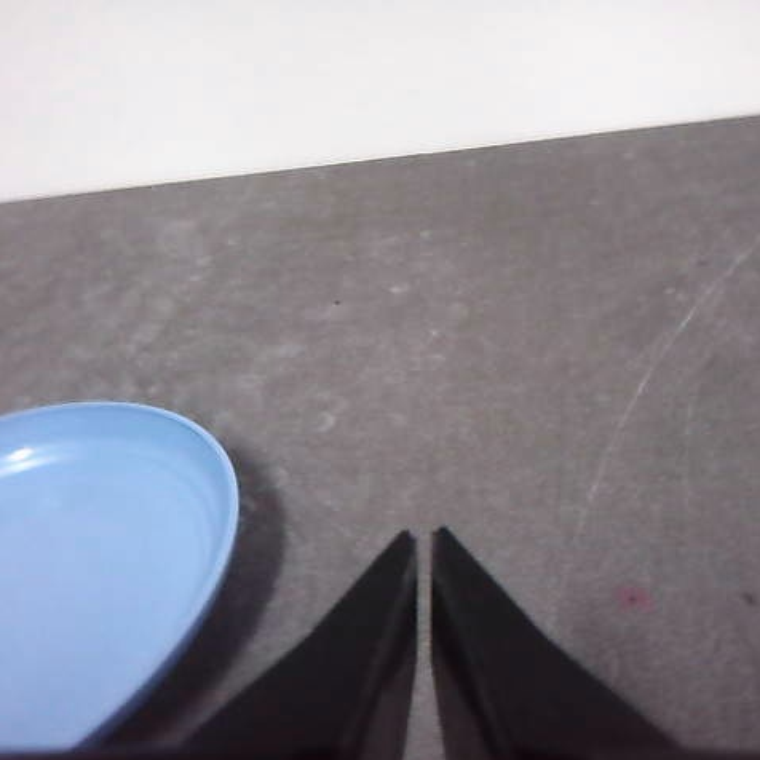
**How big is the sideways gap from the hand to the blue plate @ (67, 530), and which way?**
0.150 m left.

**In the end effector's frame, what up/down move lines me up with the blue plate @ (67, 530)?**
0.098 m down.

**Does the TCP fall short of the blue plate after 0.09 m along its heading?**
Yes.

